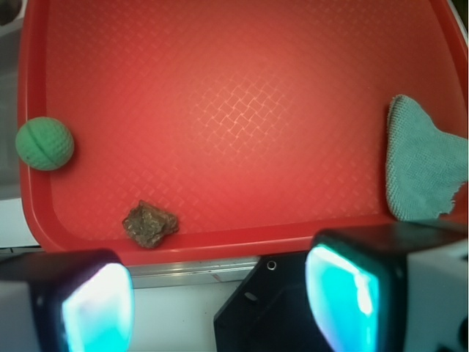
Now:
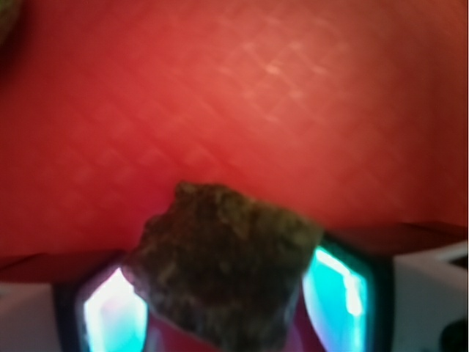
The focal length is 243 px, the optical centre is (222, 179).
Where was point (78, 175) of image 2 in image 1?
[93, 200]
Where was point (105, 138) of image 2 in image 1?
[102, 188]
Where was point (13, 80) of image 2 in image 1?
[69, 171]
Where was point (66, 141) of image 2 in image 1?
[89, 190]
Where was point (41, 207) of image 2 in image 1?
[80, 213]
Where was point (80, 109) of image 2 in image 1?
[94, 179]
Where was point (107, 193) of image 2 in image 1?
[103, 205]
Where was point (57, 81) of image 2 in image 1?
[85, 171]
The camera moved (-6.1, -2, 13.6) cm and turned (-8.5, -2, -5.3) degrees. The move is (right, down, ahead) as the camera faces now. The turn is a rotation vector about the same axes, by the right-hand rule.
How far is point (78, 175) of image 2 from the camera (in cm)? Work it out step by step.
Same point in image 1: (93, 200)
Lens distortion: too large to triangulate
Estimated depth ≈ 6.3 cm
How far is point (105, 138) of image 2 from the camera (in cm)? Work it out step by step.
Same point in image 1: (102, 188)
Lens distortion: small
Without the rotation = (102, 188) rotated by (8.5, 2, 5.3) degrees = (113, 141)
Parallax in x = 113 − 105 = 8 px, too small to triangulate
Estimated depth ≈ 6.2 cm
